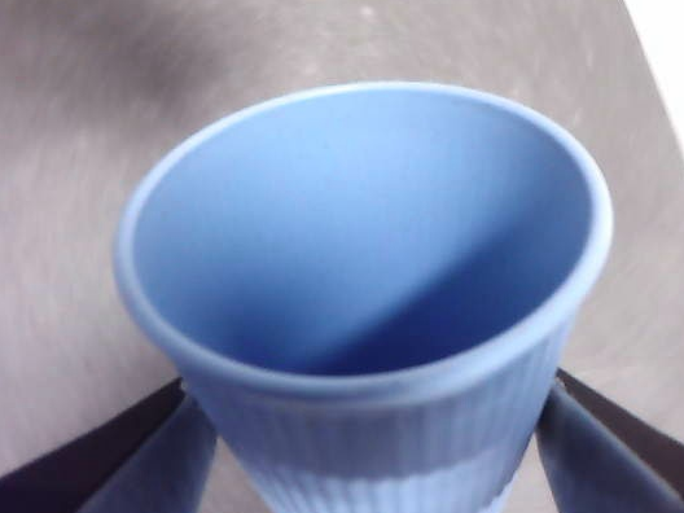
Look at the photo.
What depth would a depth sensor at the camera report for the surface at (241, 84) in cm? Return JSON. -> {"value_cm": 27.5}
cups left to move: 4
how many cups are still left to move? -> there are 4 cups left to move.
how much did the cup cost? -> can't tell from the photo
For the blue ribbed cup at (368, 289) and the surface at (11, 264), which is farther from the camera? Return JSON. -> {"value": "surface at (11, 264)"}
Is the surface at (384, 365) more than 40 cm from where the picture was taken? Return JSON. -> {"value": false}
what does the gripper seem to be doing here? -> gripping or picking up a cup
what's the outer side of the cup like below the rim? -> it has vertical ridges running down it.
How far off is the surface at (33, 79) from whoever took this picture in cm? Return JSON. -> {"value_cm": 22.0}
